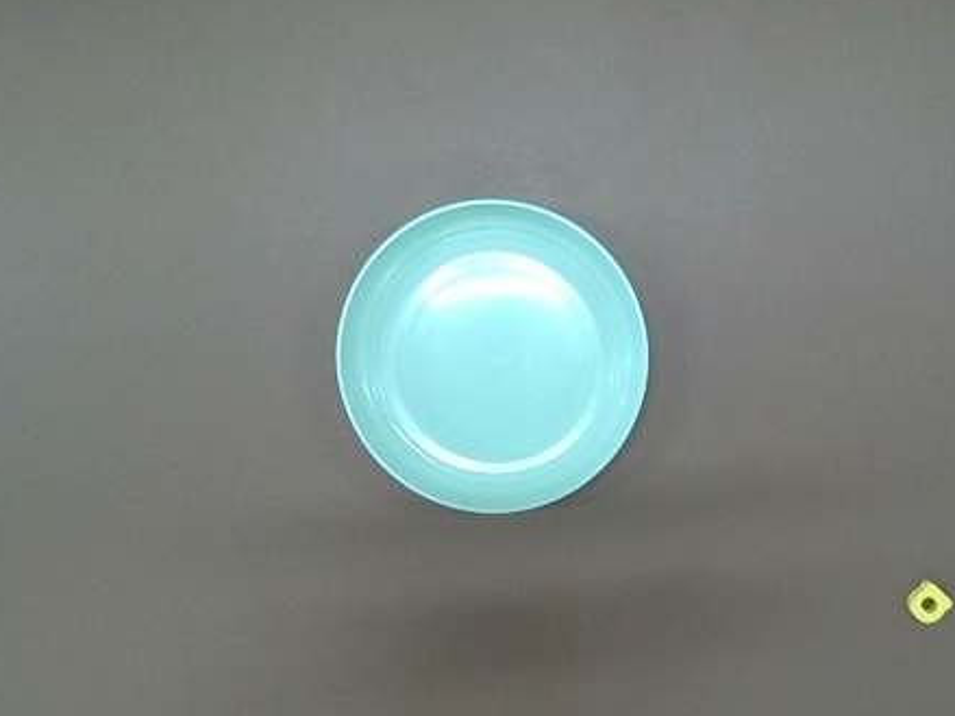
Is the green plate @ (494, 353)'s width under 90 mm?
no
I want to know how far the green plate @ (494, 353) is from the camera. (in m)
About 0.548 m.
